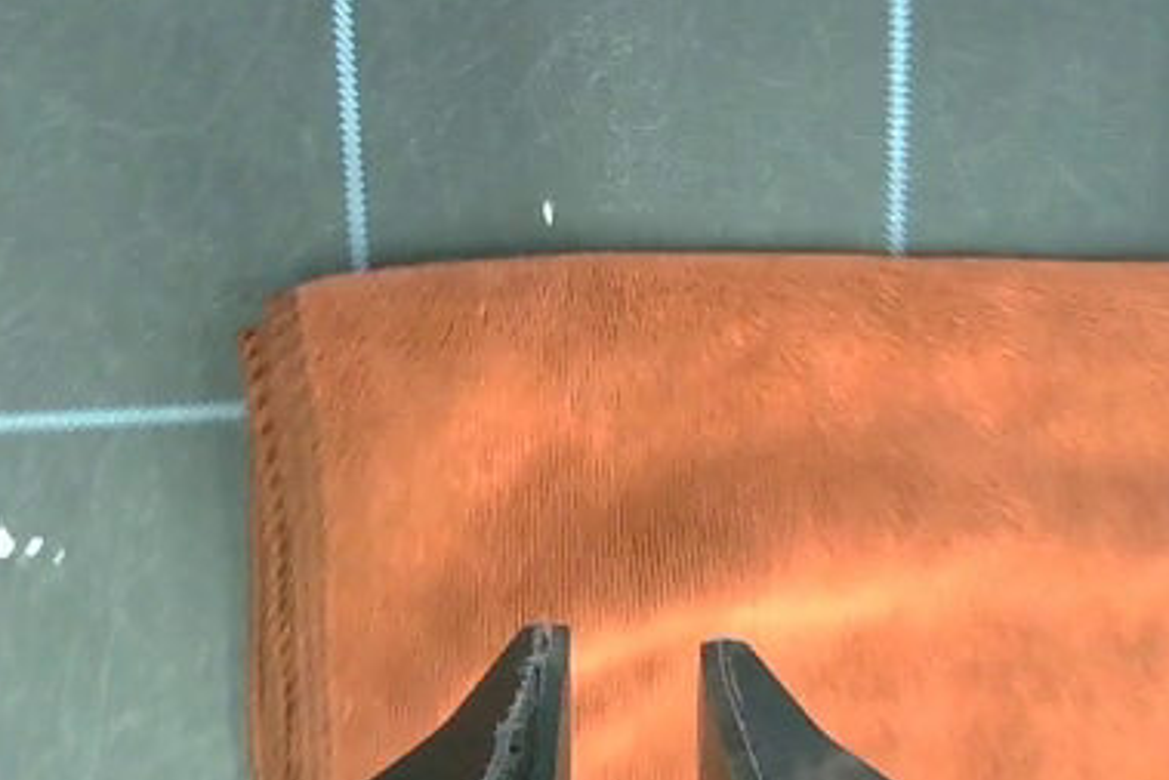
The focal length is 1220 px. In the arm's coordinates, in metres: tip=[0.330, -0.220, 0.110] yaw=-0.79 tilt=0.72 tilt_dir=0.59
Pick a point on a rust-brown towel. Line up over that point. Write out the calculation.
Rust-brown towel: at (1099, 541)
Where the gripper would land: (564, 539)
Offset right in the image ≈ 0.110 m
Offset up in the image ≈ -0.003 m
Image right, in the arm's axes = (cos(yaw), sin(yaw)) = (cos(-0.79), sin(-0.79)) = (0.704, -0.710)
Image up, in the arm's axes = (-sin(yaw), cos(yaw)) = (0.710, 0.704)
Move = offset right × image right + offset up × image up = 0.110 × (0.704, -0.710) + (-0.003) × (0.710, 0.704) = (0.075, -0.080) m
Target = tip + move = (0.330, -0.220) + (0.075, -0.080) = (0.405, -0.300) m
Distance to move = √(0.075² + (-0.080)²) = 0.110 m
Lined up before the move (within 0.02 m)? 0.110 ≥ 0.02, so no
